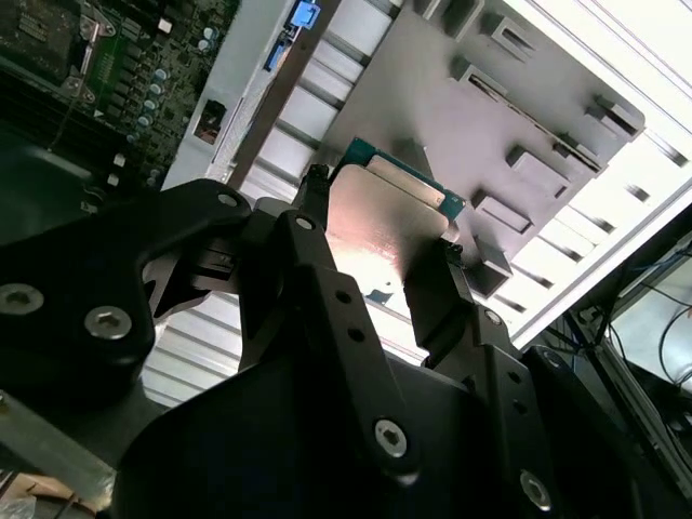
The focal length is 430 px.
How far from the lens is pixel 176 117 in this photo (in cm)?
34.0

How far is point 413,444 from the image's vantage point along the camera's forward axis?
0.06 metres

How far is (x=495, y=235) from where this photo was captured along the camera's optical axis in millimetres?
408

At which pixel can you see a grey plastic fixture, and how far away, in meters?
[519,120], 0.349 meters

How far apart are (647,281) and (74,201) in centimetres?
148.3

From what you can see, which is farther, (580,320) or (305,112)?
(580,320)

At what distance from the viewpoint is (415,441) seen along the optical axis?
63 millimetres

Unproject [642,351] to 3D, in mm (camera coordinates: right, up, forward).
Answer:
(1026, -325, 1458)

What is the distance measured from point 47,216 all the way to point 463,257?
13.89 inches

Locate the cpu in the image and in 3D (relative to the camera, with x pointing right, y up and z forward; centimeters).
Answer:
(378, 227), at (1.2, 1.0, 14.5)

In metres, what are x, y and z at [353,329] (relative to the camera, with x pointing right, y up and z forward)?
(0.002, -0.013, 0.079)

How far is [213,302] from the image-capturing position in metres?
0.47

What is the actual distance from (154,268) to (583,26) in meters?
0.36

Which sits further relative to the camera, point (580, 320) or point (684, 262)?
point (580, 320)

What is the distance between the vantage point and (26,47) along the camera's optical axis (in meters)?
0.31

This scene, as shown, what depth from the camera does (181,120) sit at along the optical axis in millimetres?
341

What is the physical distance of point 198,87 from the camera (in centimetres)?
32.7

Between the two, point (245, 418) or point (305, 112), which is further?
point (305, 112)

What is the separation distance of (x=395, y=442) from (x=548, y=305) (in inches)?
17.87
